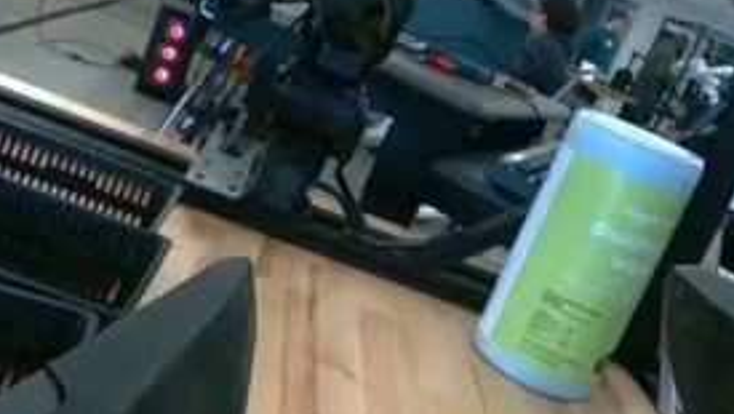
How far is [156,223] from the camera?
0.567 metres

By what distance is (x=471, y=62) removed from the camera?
136.1 centimetres

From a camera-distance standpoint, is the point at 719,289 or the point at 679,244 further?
the point at 679,244

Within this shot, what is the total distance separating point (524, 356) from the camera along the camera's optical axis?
0.712m

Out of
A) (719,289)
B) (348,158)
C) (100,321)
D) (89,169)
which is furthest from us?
(348,158)

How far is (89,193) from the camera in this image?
62.4cm

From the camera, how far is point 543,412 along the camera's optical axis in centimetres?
67.5

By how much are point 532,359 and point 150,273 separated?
33.9 centimetres

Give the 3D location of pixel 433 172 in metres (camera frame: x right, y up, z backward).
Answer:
(0.089, 0.047, -1.154)

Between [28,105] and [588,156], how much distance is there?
1.697ft

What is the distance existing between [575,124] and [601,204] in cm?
6.6

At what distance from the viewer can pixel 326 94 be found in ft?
2.499

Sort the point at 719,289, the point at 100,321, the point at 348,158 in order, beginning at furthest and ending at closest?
the point at 348,158, the point at 100,321, the point at 719,289

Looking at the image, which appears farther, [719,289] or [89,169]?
[89,169]

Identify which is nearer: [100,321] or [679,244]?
[100,321]

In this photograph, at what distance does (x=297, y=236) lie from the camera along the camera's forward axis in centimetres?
80.4

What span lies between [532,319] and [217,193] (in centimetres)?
30.9

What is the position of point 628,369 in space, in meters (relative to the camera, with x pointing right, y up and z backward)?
(0.249, -0.154, -0.827)

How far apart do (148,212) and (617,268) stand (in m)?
0.362

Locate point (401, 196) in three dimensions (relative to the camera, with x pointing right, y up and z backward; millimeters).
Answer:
(48, 16, -1184)

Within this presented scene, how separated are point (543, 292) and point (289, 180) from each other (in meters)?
0.269

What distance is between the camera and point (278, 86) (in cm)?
74.7

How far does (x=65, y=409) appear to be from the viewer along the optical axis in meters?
0.068
